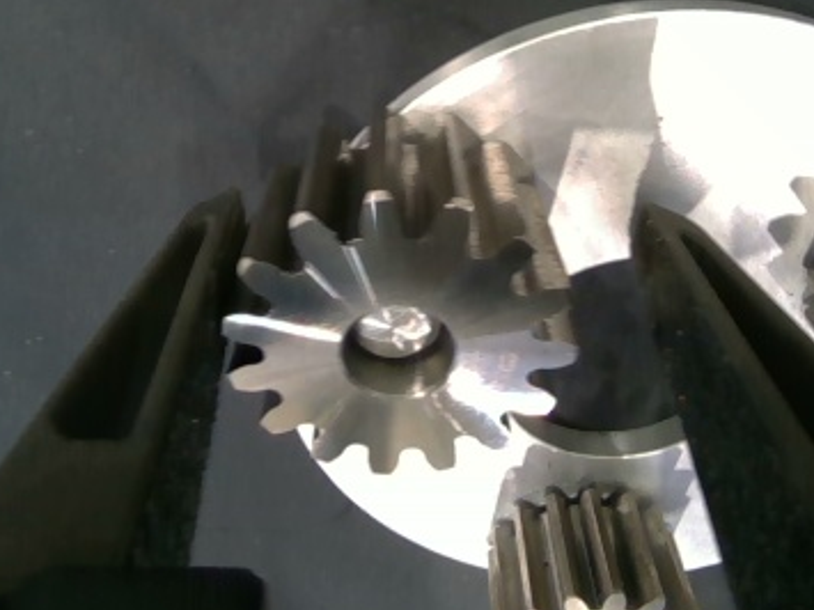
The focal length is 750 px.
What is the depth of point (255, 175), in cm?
13.3
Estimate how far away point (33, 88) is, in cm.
12.6
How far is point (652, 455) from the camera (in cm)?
15.6
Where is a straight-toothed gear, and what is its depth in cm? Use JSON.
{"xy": [590, 585], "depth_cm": 14.6}
